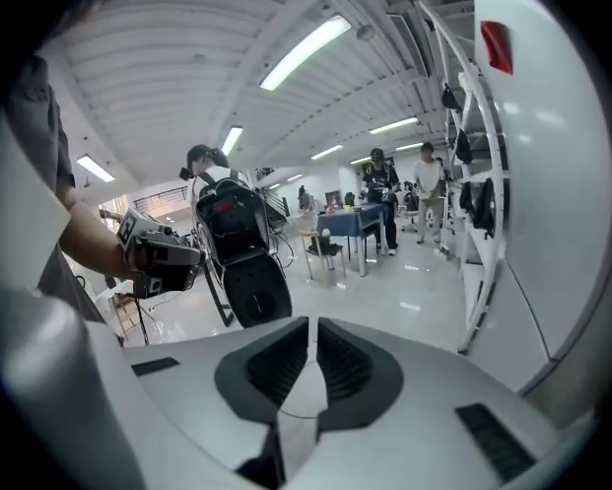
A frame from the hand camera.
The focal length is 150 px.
Pixel (432, 201) appears at a camera distance of 2.03 m.
Between pixel (322, 279) and pixel (401, 230), the lens is nearest to pixel (322, 279).
The distance between the lens and pixel (176, 257) is 0.19 m.
The direct distance between pixel (401, 230) and pixel (432, 201) works out to 1.13 m.
The camera is separated from pixel (410, 269) by 1.62 m.
Of pixel (339, 282) and pixel (327, 303), the lower depth value goes to pixel (327, 303).
